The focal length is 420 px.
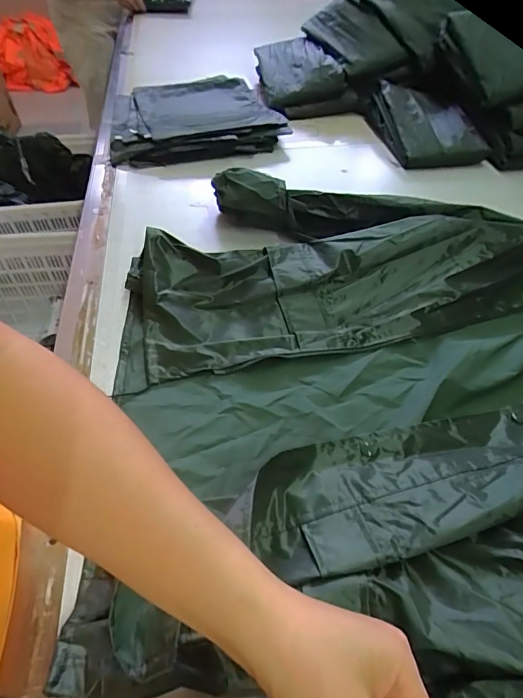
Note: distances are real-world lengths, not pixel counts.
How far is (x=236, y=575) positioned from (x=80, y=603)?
0.674 feet

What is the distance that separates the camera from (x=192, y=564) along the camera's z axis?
8.34 inches

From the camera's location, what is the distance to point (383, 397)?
1.628 ft

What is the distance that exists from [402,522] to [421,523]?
0.62 inches

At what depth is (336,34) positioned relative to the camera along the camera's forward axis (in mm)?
1163

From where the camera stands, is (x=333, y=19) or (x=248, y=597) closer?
(x=248, y=597)

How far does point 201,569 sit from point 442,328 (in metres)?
0.465

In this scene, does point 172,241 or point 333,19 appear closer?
point 172,241

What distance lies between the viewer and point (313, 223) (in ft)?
2.217

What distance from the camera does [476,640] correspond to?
305 mm

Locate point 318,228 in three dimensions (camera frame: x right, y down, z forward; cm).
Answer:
(9.3, -19.5, 68.2)

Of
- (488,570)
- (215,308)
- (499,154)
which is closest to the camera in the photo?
(488,570)

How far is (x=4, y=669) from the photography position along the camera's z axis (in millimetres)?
322

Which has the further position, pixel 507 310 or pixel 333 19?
pixel 333 19

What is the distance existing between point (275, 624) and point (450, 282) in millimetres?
507

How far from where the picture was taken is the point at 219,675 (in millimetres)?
312

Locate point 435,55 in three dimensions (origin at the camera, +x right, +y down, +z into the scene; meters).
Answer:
(0.413, -0.695, 0.994)

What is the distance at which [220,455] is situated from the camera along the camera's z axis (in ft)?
1.445

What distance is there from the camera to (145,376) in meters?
0.501

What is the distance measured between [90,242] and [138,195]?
17.1 centimetres

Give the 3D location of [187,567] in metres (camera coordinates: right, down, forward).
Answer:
(-0.038, 0.110, 0.212)

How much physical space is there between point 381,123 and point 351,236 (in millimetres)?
514

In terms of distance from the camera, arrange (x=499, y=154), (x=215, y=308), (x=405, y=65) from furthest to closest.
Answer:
1. (x=405, y=65)
2. (x=499, y=154)
3. (x=215, y=308)
